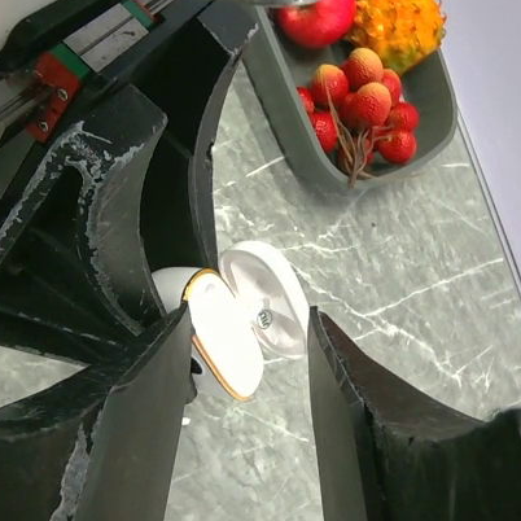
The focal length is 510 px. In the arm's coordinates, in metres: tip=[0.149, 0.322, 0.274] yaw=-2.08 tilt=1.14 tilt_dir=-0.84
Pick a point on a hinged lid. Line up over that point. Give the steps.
Hinged lid: at (255, 268)
Where the gripper would land: (218, 323)
Gap right in the image ≈ 0.010 m
Gap up in the image ≈ 0.017 m
Image right, in the arm's axes = (cos(yaw), sin(yaw)) = (cos(-2.08), sin(-2.08)) = (-0.487, -0.873)
Image up, in the arm's axes = (-sin(yaw), cos(yaw)) = (0.873, -0.487)
Move = gap right * image right + gap up * image up = 0.010 * (-0.487, -0.873) + 0.017 * (0.873, -0.487) = (0.010, -0.017) m
New position = tip + move = (0.149, 0.322) + (0.010, -0.017) = (0.159, 0.305) m
Length of the move = sqrt(0.010^2 + (-0.017)^2) = 0.01972 m
Lined up to begin with (within 0.02 m)? 0.01972 < 0.02, so yes
